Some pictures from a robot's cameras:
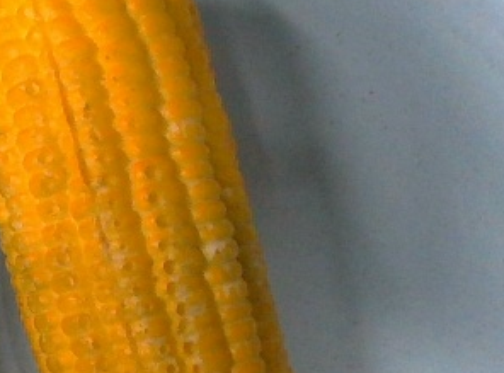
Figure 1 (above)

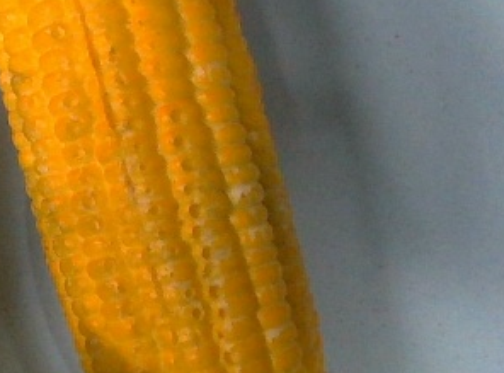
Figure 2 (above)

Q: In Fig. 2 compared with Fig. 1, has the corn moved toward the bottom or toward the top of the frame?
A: toward the top
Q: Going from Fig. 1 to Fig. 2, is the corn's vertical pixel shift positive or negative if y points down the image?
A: negative
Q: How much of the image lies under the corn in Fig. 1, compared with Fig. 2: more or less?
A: less
